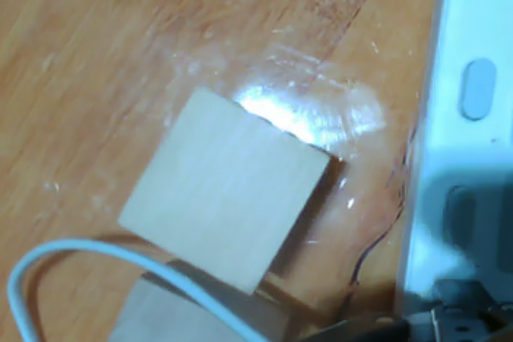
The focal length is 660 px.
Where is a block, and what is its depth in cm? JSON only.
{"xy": [228, 181], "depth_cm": 20.5}
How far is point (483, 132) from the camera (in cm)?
20.1
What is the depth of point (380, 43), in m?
0.255
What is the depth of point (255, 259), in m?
0.204
